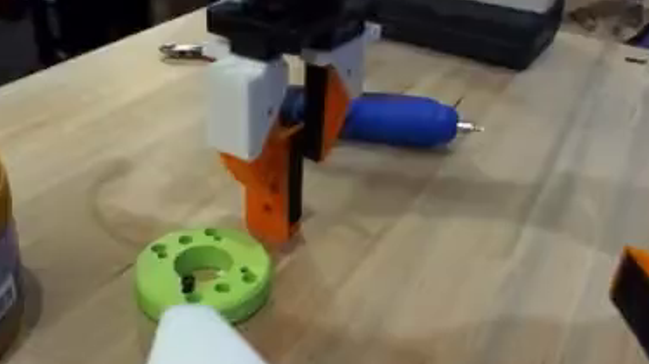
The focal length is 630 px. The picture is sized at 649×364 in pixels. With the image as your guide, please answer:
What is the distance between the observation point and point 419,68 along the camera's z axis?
30.80 inches

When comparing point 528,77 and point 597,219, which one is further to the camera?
point 528,77

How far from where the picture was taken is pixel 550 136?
643mm

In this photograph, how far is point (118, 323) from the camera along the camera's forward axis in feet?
1.27

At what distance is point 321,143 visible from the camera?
452 millimetres

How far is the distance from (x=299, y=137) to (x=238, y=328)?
0.460 feet

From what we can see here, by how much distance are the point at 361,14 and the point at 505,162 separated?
254 mm

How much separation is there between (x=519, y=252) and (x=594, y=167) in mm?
173

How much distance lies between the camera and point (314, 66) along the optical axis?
16.50 inches

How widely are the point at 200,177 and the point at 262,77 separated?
0.20 metres

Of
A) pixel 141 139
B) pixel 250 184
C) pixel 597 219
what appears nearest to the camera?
pixel 250 184

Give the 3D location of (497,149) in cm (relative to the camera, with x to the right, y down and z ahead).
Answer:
(16.6, -3.0, 61.1)

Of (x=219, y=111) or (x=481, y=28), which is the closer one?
(x=219, y=111)

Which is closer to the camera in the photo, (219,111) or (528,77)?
(219,111)

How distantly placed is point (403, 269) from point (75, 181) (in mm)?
282

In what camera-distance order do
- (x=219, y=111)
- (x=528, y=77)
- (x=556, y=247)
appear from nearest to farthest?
(x=219, y=111)
(x=556, y=247)
(x=528, y=77)

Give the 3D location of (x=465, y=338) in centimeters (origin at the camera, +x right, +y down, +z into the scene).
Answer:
(9.0, 9.9, 39.3)

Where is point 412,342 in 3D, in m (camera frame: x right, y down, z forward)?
(0.055, 0.100, 0.387)

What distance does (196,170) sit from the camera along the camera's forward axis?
0.55 metres

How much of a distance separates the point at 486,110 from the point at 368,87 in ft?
0.43

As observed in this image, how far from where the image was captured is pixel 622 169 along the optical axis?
0.59 m

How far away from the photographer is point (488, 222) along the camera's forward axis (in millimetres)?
505

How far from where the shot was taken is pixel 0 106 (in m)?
0.64
